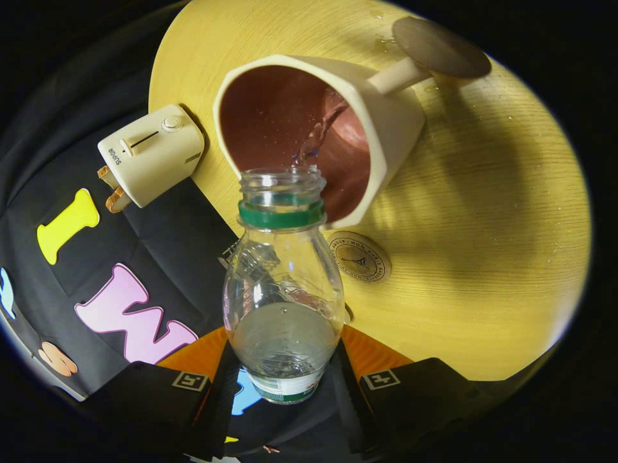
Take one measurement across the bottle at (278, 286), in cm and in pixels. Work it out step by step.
Real size ≈ 5.0 cm
Opposite edges: (223, 291), (341, 282)
Size in the image = √((341 - 223)² + (291 - 282)²) = 118 px
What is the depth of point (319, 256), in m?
0.080
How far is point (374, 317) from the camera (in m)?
0.387
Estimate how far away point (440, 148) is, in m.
0.110
